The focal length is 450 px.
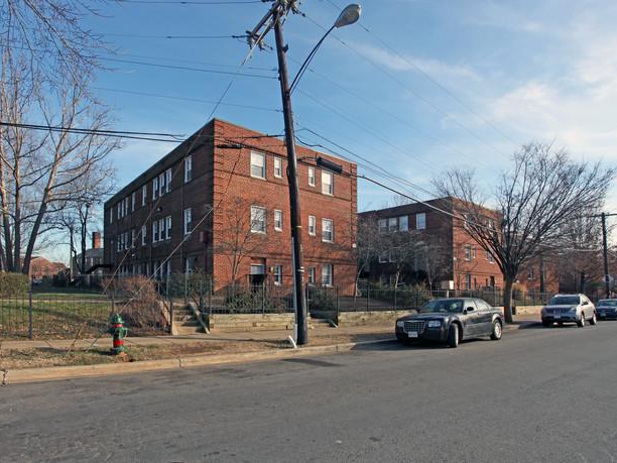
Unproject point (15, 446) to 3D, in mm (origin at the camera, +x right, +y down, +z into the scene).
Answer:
(-3009, 2206, 4604)

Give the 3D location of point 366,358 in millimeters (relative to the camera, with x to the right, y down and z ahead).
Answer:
(1435, 3148, 11166)

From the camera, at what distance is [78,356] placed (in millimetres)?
9615

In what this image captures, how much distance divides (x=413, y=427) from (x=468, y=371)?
14.0ft

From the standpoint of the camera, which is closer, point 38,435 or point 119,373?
point 38,435

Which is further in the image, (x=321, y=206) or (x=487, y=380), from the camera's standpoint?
(x=321, y=206)

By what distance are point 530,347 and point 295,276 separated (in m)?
7.11

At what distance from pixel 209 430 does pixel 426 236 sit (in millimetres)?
34356

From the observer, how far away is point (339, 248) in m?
29.8

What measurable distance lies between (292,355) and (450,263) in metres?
28.7

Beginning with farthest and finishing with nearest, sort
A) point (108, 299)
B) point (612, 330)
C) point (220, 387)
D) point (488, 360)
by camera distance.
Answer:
point (612, 330) > point (108, 299) > point (488, 360) > point (220, 387)

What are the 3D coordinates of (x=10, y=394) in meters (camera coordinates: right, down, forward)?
(-4.60, 2.52, 6.93)

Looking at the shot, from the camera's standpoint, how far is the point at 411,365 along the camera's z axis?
32.4 ft

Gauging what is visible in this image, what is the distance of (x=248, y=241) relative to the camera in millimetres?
23698

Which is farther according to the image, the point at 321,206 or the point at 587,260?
the point at 587,260

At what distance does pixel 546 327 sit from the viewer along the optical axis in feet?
72.5

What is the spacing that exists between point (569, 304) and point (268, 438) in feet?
72.5

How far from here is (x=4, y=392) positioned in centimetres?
707

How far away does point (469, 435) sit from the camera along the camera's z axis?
5012 millimetres

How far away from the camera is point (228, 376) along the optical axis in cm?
862

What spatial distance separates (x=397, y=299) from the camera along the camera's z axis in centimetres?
2325

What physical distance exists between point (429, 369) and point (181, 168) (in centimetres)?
2187

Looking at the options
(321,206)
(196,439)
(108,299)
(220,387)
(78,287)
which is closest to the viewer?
(196,439)
